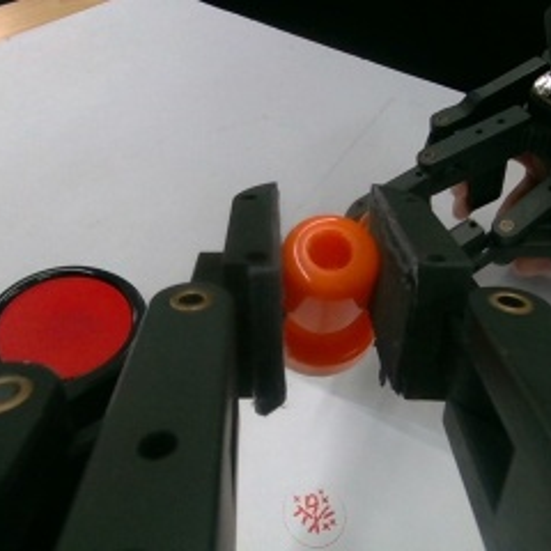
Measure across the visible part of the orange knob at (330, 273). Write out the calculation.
Actual size ≈ 3.2 cm
Endpoints: (330, 216), (330, 373)
Size in the image = 373 - 216 = 157 px
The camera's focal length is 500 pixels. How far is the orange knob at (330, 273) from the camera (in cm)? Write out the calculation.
Distance = focal length * actual size / size in the image = 500 * 3.2 / 157 = 10.2 cm
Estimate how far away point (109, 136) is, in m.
0.33
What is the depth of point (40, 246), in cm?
25.7
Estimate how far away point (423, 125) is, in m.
0.41
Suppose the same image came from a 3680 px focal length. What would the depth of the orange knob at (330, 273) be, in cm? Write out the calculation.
Distance = focal length * actual size / size in the image = 3680 * 3.2 / 157 = 75.0 cm
